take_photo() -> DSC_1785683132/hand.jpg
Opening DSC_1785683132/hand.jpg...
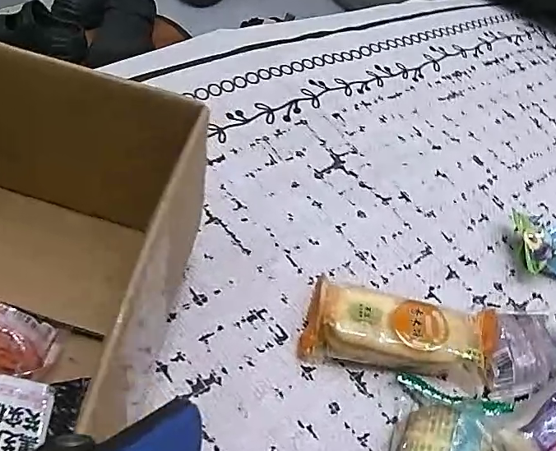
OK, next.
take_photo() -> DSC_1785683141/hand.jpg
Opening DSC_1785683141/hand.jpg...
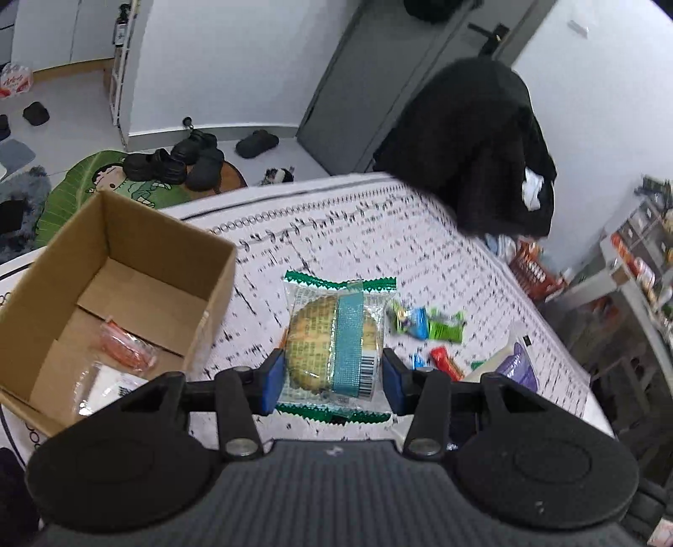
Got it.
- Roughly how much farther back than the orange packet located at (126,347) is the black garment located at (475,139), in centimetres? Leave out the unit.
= 29.3
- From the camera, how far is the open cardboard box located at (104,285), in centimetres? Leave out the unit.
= 25.5
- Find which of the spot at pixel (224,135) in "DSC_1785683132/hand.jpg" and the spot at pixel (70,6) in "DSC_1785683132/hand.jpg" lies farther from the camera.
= spot at pixel (70,6) in "DSC_1785683132/hand.jpg"
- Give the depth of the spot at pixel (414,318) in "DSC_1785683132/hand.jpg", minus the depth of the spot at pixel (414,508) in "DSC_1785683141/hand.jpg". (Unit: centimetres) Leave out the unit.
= 25.5
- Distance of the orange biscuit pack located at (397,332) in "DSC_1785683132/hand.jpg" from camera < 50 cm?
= Yep
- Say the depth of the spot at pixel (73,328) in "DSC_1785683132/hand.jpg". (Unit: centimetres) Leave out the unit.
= 27.2
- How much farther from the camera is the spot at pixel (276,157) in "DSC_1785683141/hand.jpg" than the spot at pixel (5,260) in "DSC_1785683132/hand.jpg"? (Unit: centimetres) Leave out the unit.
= 109.4
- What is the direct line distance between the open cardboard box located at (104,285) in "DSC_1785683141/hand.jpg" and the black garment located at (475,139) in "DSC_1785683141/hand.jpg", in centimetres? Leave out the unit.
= 63.5
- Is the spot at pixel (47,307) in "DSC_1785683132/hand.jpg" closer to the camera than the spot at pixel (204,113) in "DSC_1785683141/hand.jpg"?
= Yep
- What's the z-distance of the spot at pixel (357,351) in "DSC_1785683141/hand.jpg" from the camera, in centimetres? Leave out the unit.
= 13.9
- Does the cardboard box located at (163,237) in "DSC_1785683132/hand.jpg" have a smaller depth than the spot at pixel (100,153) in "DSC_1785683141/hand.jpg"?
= Yep
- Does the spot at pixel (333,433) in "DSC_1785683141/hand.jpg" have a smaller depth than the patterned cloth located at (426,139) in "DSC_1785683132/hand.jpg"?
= Yep
